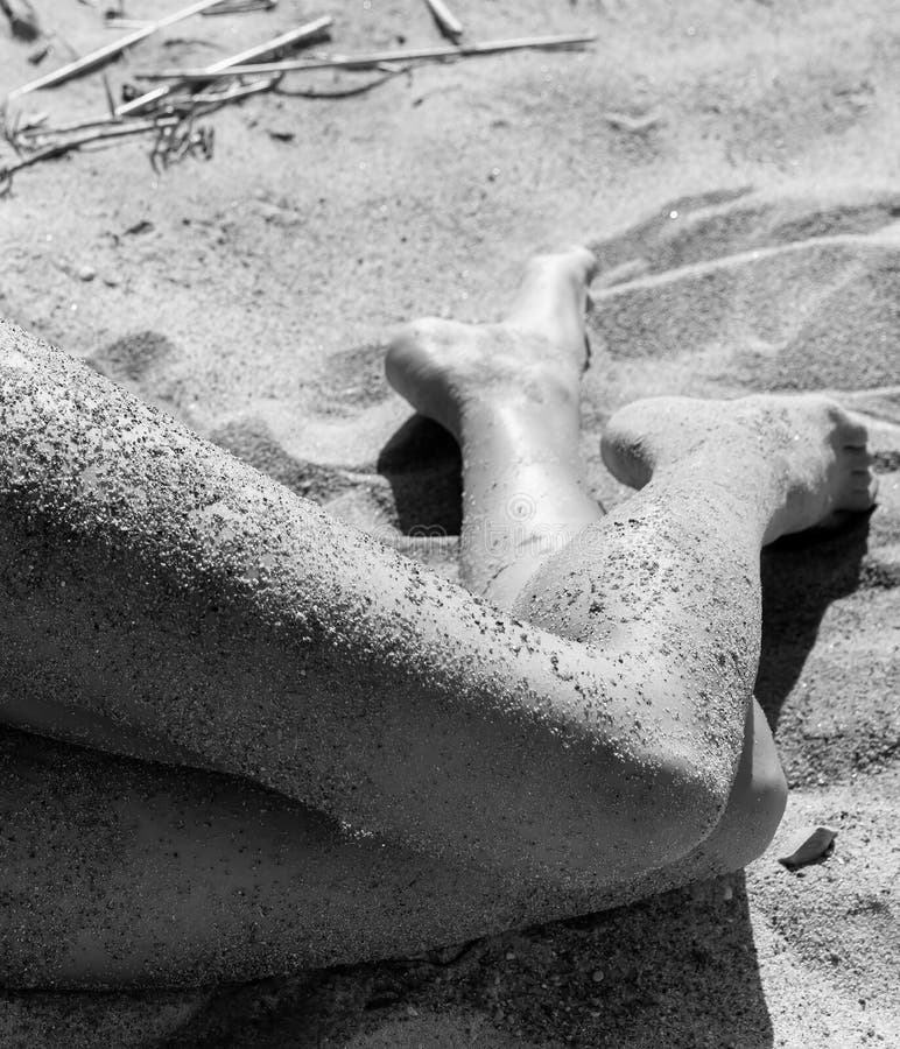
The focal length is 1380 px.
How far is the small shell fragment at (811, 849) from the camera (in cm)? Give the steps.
Edge pixels: (788, 870), (835, 830)
Actual size ≈ 8.2 cm
Size in pixels = √((835 − 788)² + (870 − 830)²) = 62 px
Depth = focal length × actual size / size in pixels = 1380 × 8.2 / 62 = 182.5 cm
